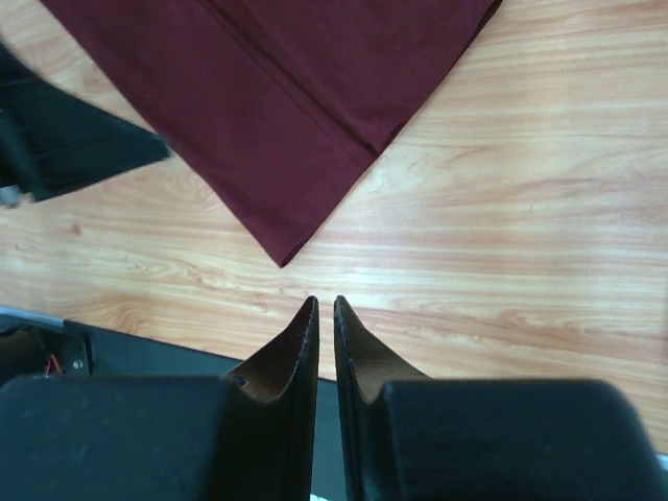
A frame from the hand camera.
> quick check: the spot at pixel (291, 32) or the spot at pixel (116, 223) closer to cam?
the spot at pixel (291, 32)
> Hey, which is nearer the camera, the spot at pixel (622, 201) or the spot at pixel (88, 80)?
the spot at pixel (622, 201)
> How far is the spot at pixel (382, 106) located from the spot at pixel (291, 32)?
~0.090 metres
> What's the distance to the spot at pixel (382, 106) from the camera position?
~0.276 metres
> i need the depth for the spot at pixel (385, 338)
~0.315 metres
